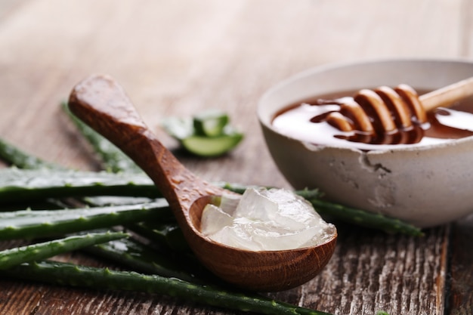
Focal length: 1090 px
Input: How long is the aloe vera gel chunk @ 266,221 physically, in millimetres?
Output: 48 mm
